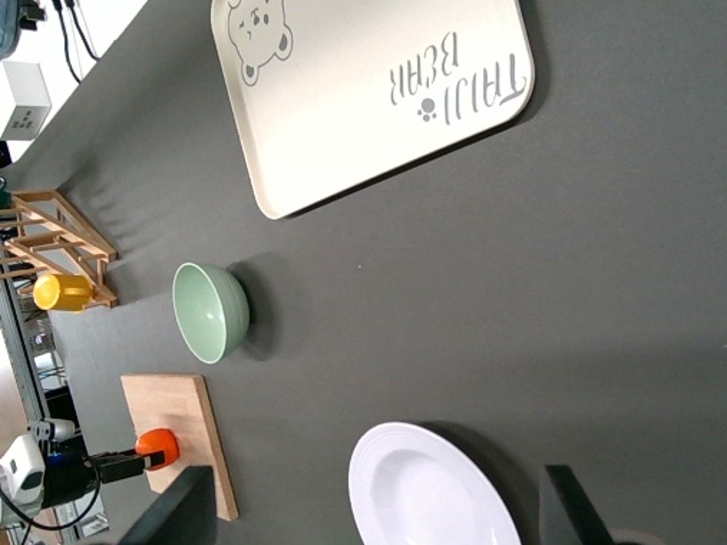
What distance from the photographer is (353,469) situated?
1.933 feet

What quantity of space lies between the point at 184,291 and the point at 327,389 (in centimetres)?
25.8

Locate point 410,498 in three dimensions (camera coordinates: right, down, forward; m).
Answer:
(0.050, 0.236, 0.570)

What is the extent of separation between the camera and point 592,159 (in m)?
0.378

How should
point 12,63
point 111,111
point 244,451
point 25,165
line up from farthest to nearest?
point 25,165, point 12,63, point 111,111, point 244,451

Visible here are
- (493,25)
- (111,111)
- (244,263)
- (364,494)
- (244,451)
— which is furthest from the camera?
(111,111)

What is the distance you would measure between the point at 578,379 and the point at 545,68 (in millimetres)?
233

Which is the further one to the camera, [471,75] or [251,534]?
[251,534]

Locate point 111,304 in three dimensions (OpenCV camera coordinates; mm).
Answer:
(-480, 62, 1093)

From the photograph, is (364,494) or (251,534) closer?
(364,494)

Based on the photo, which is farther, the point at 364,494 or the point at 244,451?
the point at 244,451

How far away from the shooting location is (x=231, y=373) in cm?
81.9

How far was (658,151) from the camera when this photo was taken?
345mm

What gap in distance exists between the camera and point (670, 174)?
0.342 meters

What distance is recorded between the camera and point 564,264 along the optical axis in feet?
1.336

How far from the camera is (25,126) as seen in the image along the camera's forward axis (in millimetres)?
1225

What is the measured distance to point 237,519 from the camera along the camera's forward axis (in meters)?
0.905

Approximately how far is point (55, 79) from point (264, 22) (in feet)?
2.381

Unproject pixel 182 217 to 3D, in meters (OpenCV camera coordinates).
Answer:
(-0.261, -0.080, 0.831)

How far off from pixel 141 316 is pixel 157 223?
8.41 inches

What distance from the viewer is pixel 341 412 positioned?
643mm

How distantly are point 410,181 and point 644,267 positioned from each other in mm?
217
